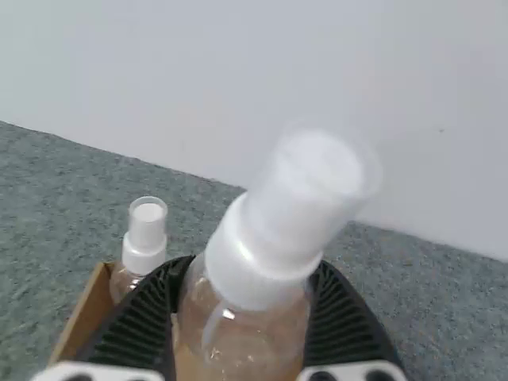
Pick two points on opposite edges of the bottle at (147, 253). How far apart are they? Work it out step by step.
Real span ≈ 2.8 cm
Edges: (122, 247), (165, 258)
Apparent span = √((165 - 122)² + (258 - 247)²) = 44 px
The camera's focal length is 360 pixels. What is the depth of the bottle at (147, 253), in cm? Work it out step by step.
Distance from the camera = focal length × real span / apparent span = 360 × 2.8 / 44 = 22.9 cm
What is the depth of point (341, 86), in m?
0.356
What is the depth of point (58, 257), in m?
0.361
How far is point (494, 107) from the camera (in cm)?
33.9
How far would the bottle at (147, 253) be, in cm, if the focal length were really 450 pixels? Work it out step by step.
Distance from the camera = focal length × real span / apparent span = 450 × 2.8 / 44 = 28.6 cm
